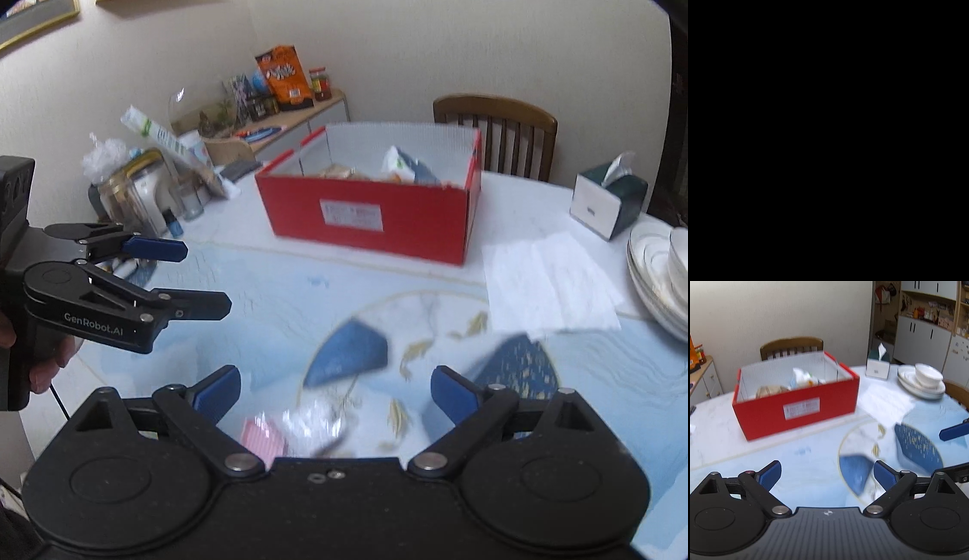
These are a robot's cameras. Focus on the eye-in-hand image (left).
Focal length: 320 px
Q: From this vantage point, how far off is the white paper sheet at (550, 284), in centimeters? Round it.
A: Looks like 32 centimeters.
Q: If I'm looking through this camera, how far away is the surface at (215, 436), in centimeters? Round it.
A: The surface at (215, 436) sits about 6 centimeters away.
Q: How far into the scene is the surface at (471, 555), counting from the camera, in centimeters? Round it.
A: Looks like 3 centimeters.
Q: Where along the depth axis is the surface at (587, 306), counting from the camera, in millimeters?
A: 282 millimeters, roughly.
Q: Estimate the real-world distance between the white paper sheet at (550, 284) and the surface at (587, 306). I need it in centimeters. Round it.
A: It comes to 6 centimeters.
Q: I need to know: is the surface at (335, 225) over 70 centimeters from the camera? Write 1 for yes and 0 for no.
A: 0
